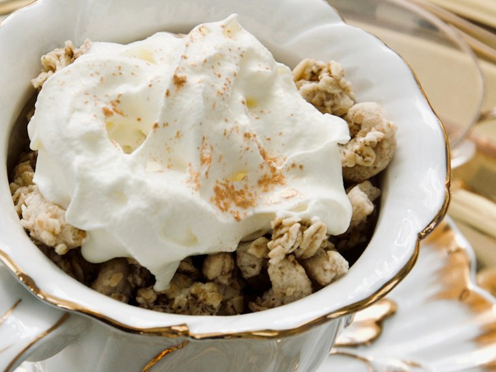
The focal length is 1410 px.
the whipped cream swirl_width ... 59 millimetres.
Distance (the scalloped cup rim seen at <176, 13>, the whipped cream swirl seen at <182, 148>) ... 47 millimetres.
